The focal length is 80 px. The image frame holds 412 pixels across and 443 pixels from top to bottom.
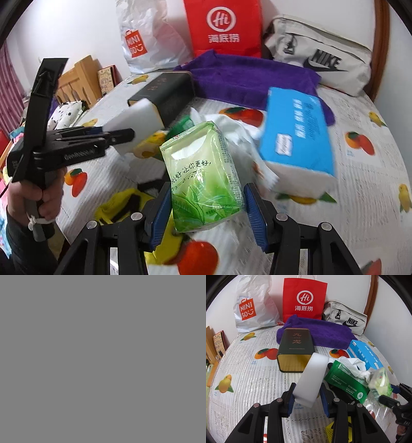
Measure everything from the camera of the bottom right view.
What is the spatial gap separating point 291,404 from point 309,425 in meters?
0.079

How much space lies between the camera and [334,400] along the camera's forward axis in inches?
3.03

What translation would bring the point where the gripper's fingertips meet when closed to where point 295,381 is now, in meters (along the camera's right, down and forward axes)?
(-0.028, 0.004, 0.048)

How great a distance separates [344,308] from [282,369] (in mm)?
485

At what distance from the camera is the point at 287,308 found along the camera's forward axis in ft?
1.089

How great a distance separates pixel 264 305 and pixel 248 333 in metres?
0.165

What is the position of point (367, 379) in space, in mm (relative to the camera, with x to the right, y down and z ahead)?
(139, 34, 145)

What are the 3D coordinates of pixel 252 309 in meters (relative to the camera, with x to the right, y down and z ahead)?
(-0.230, -0.233, 0.210)

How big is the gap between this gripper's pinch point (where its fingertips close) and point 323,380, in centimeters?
7.0

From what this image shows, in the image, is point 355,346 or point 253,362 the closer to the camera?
point 253,362

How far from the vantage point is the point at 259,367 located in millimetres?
187

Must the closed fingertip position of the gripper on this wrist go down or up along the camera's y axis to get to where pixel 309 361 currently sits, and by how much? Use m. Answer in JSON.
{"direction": "up", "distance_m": 0.040}

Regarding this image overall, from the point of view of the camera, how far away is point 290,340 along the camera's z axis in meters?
0.174

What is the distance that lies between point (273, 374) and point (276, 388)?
0.037 m

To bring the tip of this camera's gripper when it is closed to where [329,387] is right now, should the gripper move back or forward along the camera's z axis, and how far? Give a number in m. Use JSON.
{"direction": "forward", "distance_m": 0.046}

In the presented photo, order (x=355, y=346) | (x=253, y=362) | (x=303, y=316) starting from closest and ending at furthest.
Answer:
(x=253, y=362)
(x=355, y=346)
(x=303, y=316)

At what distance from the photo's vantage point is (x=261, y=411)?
0.202 feet

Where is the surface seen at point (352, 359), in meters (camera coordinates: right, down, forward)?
(0.112, -0.014, 0.177)

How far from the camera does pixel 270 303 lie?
25.2 centimetres

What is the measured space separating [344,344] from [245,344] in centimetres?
39.6

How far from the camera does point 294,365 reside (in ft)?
0.563

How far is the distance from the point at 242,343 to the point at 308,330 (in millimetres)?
276

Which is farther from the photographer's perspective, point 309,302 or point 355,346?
point 309,302

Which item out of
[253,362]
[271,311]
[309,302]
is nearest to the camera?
[253,362]

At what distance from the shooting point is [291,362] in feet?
0.540

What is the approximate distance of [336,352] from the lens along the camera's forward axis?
0.273 meters

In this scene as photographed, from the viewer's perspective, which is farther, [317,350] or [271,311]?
[271,311]
